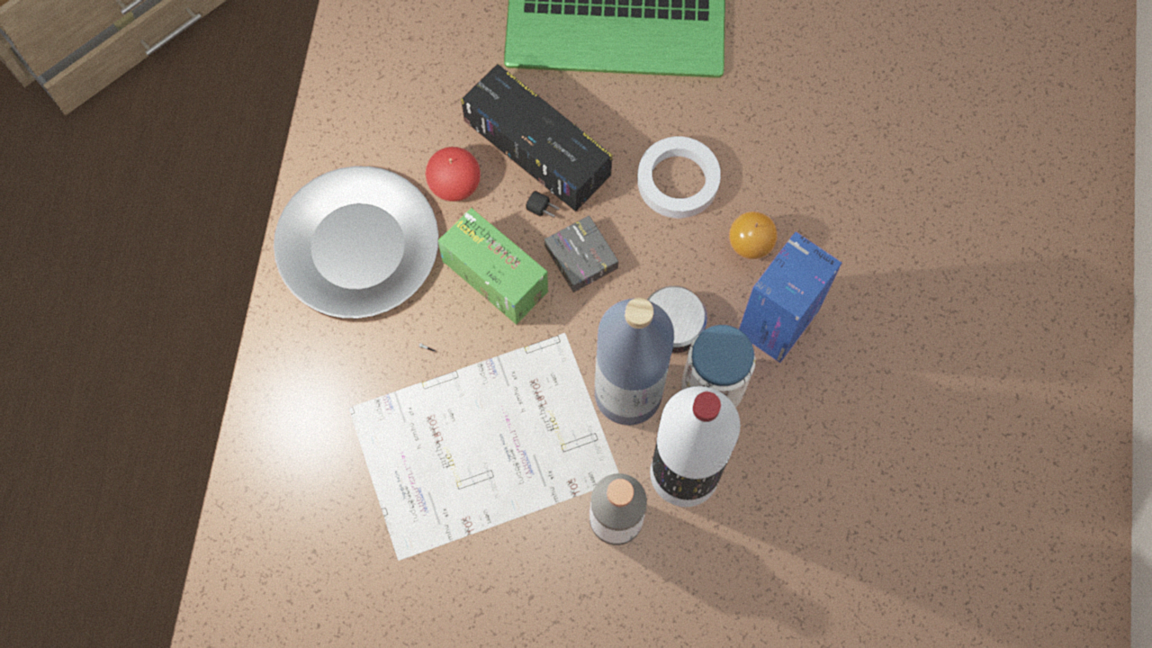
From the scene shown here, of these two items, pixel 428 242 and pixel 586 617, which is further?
pixel 428 242

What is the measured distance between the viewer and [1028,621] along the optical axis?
1.745m

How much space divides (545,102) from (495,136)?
8.3 centimetres

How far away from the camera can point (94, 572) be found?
2602 millimetres

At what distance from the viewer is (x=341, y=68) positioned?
1998mm

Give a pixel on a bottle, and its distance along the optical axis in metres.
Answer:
[617, 508], 1.654 metres

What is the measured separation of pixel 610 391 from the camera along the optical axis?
171.2 centimetres

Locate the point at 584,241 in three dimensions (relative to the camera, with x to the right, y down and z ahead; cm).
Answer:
(1.1, -10.9, 188.1)

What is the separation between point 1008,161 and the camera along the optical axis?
1.954m

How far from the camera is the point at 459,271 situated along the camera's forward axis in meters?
1.873

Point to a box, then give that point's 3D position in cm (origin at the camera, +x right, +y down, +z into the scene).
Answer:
(536, 137), at (-5.2, -24.9, 189.0)

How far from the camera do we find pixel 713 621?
1744 millimetres

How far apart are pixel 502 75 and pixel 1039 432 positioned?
0.848 meters

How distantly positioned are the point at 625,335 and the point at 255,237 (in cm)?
144.0

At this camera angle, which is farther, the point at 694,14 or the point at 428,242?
the point at 694,14

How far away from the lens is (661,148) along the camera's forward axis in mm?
1932

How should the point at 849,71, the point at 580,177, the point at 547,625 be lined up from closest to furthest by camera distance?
1. the point at 547,625
2. the point at 580,177
3. the point at 849,71

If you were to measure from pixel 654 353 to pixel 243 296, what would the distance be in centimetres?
140.2

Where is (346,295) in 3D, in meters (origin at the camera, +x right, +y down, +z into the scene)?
(-0.303, -0.037, 1.875)
